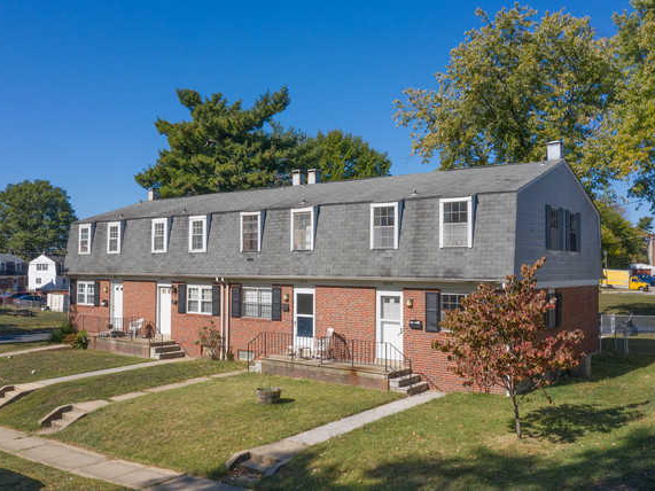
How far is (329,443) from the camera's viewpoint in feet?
36.7

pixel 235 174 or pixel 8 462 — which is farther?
pixel 235 174

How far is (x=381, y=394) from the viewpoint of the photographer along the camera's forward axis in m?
15.2

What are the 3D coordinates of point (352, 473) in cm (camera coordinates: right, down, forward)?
(47, 421, 974)

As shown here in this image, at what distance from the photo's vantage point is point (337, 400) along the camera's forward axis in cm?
1448

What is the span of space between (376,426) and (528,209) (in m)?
8.15

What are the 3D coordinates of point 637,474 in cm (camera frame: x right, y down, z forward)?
(481, 355, 808)

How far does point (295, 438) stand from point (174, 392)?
19.3ft

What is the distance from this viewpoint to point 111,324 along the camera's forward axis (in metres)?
26.1

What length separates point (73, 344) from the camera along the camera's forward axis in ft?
84.2

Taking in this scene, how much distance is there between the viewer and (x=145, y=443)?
12.3 metres

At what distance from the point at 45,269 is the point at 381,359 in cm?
6975

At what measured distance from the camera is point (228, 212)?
2231 cm

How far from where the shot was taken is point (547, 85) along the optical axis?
29.6 meters

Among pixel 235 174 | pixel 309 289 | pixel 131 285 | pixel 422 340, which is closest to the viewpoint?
pixel 422 340

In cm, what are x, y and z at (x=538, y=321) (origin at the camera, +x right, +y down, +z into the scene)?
(417, 151, 1032)

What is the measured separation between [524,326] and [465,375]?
1755mm

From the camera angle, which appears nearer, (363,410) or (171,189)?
(363,410)

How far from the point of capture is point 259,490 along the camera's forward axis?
31.4 feet

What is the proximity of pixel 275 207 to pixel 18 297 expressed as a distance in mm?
51490

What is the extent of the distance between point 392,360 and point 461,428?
5432 millimetres

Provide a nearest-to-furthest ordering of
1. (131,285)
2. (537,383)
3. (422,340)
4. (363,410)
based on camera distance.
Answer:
(537,383)
(363,410)
(422,340)
(131,285)
